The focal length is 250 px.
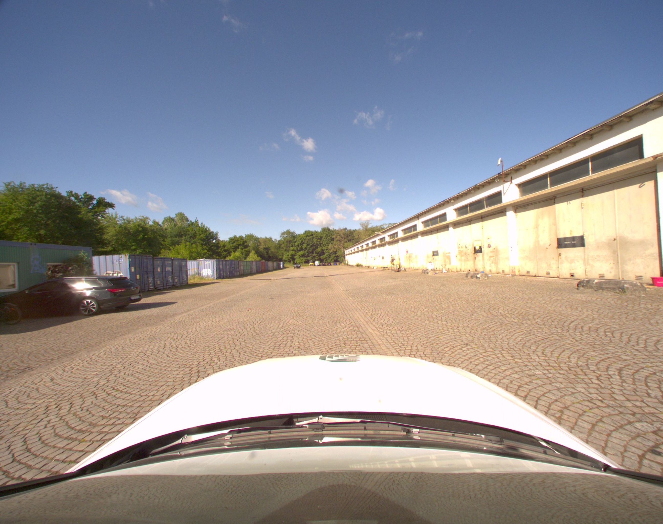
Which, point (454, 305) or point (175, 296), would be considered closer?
point (454, 305)

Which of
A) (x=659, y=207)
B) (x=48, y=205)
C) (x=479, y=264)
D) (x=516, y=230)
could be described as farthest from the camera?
(x=48, y=205)

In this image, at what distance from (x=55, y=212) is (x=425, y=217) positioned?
4368cm

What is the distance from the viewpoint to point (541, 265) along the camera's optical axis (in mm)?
11944

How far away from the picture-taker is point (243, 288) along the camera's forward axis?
59.8 ft

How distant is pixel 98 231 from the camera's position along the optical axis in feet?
123

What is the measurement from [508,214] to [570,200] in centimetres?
320

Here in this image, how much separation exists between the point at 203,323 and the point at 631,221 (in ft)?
46.3

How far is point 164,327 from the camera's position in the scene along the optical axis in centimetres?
682

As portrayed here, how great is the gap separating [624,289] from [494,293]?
302 cm

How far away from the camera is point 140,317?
27.4 ft

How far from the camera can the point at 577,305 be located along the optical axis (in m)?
6.15

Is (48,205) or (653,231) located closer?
(653,231)

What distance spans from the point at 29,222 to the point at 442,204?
149ft

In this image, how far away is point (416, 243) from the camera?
1054 inches

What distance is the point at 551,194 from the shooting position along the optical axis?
36.4 ft

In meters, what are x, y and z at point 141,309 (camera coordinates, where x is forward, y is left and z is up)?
(9.87, 7.76, -1.93)

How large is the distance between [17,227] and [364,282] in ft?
136

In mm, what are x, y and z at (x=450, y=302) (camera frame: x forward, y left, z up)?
(7623, -3508, -1284)

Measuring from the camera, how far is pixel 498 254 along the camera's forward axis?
1469cm

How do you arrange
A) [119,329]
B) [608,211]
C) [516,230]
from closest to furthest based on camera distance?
[119,329]
[608,211]
[516,230]

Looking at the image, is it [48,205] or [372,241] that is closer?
[48,205]

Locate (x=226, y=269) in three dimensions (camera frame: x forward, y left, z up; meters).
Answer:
(35.04, 15.44, -1.19)
